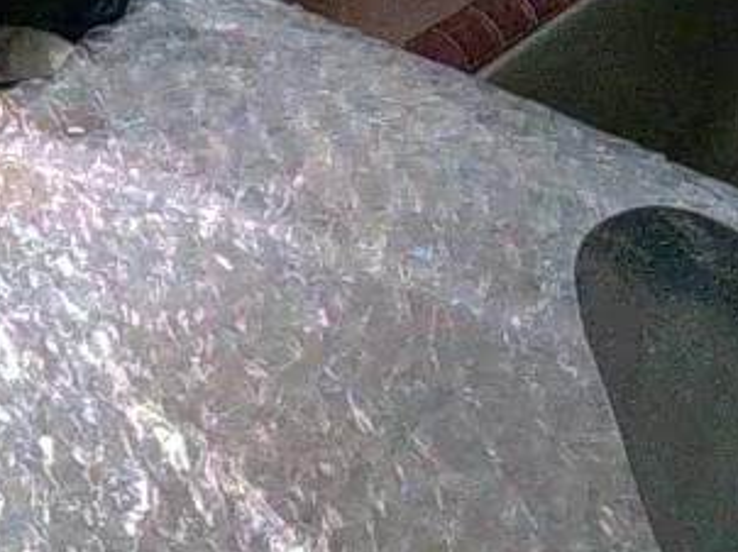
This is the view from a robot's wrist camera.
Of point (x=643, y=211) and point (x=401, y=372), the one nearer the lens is point (x=643, y=211).
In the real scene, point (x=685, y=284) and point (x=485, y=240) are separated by 10 centimeters, point to point.
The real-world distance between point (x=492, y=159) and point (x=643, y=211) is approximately 10 centimeters.
